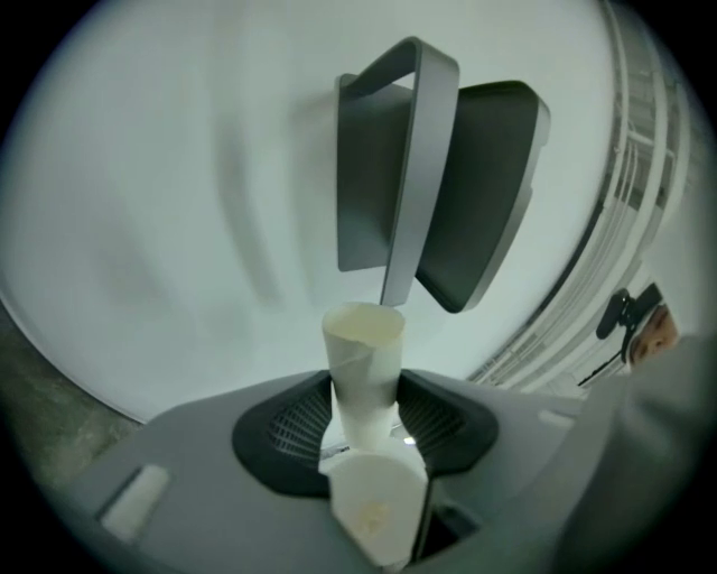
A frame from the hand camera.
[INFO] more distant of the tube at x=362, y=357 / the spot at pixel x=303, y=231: spot at pixel x=303, y=231
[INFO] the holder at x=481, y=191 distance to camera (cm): 9
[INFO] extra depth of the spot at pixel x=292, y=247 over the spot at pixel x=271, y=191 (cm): 3
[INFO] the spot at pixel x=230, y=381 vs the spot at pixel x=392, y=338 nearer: spot at pixel x=392, y=338
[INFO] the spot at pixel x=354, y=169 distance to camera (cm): 12
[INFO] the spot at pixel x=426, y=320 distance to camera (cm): 25
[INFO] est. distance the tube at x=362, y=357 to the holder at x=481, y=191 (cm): 12
